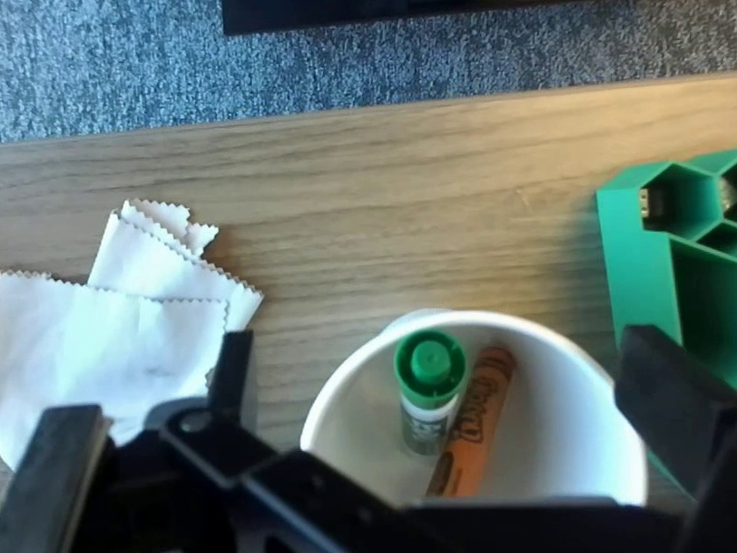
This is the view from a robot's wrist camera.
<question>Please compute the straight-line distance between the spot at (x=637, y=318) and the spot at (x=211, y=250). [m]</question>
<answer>0.172 m</answer>
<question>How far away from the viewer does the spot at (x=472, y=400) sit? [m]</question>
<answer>0.237 m</answer>
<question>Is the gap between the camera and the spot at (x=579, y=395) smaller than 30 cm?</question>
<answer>yep</answer>
